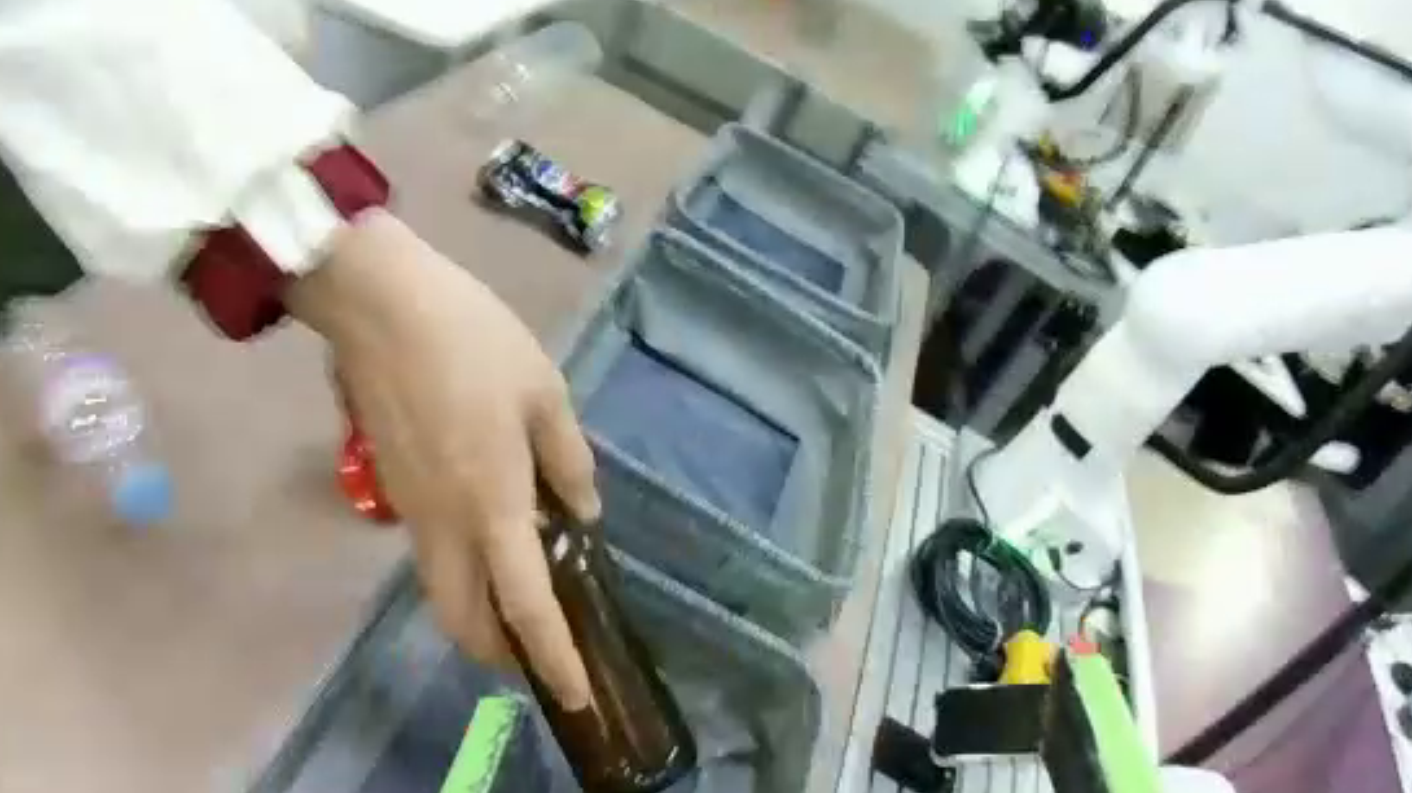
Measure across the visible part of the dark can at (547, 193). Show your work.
True size ~ 12.5 cm
Edges: (487, 163), (610, 226)
Size in pixels = sqrt((610 - 487)**2 + (226 - 163)**2) = 138 px
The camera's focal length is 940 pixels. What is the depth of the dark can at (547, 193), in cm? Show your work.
Depth = focal length * true size / size in pixels = 940 * 12.5 / 138 = 85.1 cm
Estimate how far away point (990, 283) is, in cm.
241.0
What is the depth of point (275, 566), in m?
0.495
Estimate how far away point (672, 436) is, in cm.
69.2
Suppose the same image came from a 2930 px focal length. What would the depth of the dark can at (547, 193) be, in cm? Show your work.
Depth = focal length * true size / size in pixels = 2930 * 12.5 / 138 = 265.4 cm
